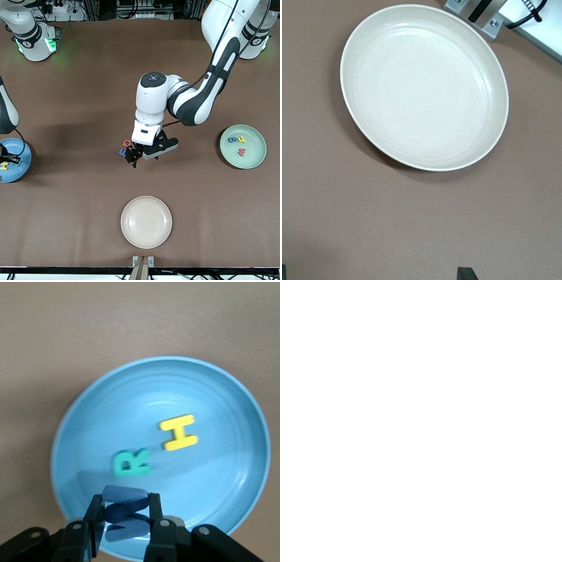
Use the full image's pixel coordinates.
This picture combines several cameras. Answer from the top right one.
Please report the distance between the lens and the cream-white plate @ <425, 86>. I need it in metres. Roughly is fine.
0.34m from the camera.
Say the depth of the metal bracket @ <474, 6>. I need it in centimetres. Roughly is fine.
The camera is 36cm from the metal bracket @ <474, 6>.
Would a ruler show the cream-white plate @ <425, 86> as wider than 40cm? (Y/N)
N
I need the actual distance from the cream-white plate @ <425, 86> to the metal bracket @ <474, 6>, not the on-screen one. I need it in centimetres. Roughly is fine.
Around 13cm.
